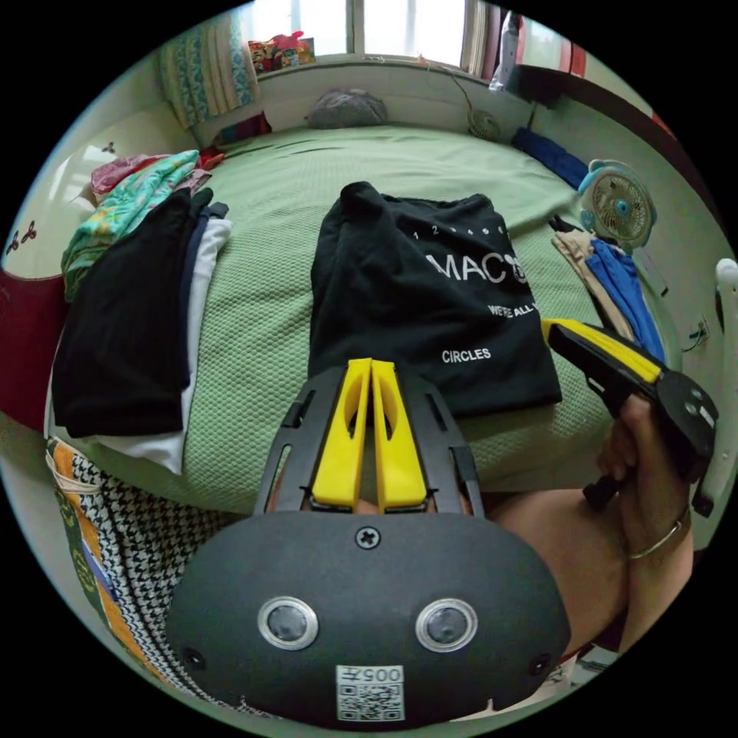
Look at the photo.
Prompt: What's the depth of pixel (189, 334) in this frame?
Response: I'd estimate 21.0cm.

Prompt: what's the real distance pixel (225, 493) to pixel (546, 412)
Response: Somewhere around 39.3cm.

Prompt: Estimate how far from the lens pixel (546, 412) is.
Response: Around 20.4cm.

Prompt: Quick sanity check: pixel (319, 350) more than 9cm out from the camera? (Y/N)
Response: Y

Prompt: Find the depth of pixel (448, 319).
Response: 21.6cm, roughly.

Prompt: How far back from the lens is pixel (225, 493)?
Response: Somewhere near 19.6cm.

